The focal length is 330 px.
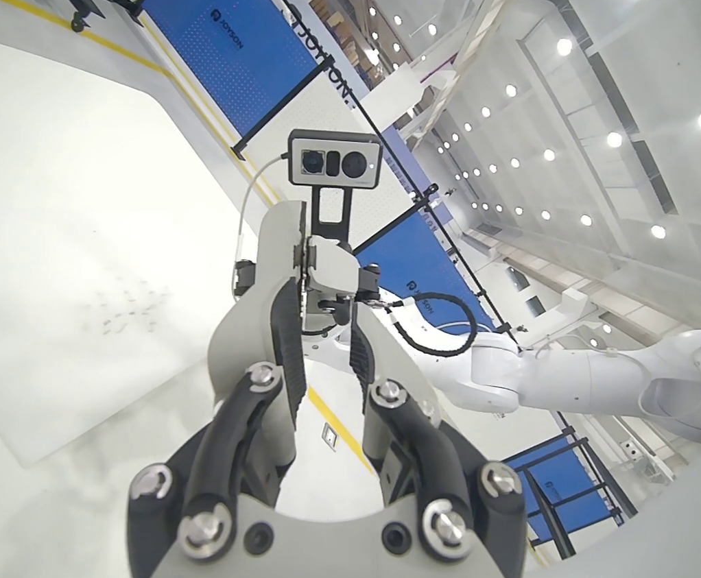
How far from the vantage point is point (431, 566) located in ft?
0.175

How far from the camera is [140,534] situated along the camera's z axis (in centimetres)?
5.8

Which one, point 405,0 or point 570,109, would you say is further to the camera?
point 405,0

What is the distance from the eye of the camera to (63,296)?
0.849ft

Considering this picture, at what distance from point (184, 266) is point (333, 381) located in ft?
6.605

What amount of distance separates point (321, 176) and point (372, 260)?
10.325 feet

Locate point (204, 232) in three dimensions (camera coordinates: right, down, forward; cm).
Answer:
(-23.1, -8.9, 51.3)

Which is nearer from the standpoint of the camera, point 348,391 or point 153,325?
point 153,325

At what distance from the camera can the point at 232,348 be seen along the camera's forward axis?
8.9cm

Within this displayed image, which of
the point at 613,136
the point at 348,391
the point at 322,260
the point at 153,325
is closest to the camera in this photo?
the point at 322,260

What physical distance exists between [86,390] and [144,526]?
0.799 ft

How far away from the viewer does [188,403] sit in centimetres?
31.4

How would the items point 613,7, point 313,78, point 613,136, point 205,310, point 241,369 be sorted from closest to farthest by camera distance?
point 241,369 → point 205,310 → point 313,78 → point 613,7 → point 613,136

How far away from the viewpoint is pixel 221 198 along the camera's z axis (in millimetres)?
636

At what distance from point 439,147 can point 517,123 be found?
1438mm

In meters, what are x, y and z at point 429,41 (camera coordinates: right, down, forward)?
(1.335, -4.179, 5.706)

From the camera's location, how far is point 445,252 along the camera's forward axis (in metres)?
3.251

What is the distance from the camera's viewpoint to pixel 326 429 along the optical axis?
74.58 inches

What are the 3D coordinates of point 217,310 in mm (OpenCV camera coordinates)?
(-181, 29, 436)

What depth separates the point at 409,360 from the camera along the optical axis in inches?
4.05

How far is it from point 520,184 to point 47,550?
7.551 metres

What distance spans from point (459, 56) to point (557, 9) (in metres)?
1.518

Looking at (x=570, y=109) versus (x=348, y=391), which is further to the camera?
(x=570, y=109)
